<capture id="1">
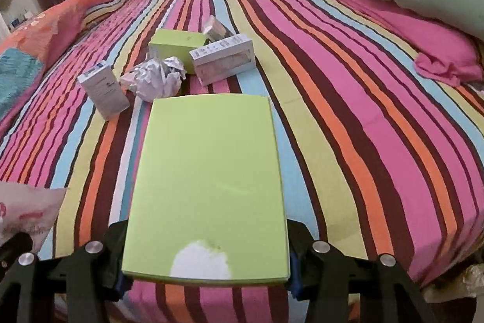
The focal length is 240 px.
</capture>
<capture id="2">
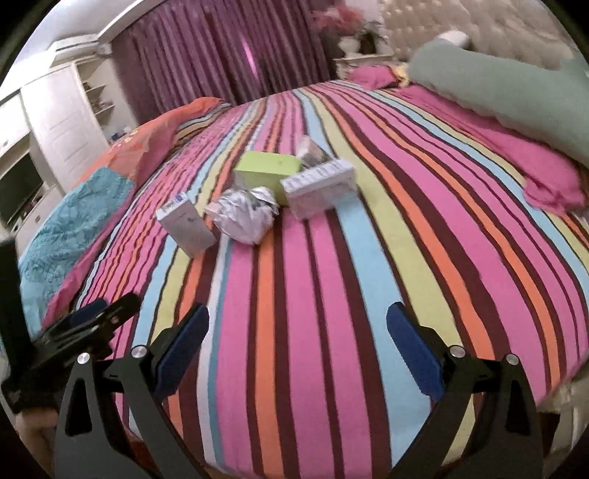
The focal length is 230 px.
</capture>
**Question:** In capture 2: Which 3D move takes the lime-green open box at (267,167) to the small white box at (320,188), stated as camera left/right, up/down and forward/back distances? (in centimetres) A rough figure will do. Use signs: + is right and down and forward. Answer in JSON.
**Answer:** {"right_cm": 6, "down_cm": 3, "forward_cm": -2}

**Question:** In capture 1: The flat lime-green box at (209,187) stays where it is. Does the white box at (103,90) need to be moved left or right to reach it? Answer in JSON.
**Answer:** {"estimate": "right"}

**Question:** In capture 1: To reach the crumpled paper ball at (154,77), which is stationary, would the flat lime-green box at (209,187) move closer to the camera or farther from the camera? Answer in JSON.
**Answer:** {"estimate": "farther"}

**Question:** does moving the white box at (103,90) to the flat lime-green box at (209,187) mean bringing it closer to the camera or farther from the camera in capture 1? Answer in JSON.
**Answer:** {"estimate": "closer"}

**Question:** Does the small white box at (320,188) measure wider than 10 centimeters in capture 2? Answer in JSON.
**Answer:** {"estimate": false}

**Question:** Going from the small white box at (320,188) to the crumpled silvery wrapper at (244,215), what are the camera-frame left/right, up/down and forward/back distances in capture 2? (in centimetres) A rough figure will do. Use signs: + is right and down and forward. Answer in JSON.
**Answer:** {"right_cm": -8, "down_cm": 3, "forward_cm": -1}

